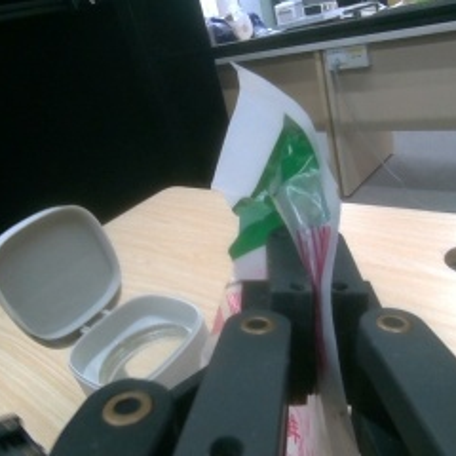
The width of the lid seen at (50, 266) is 0.073 m.
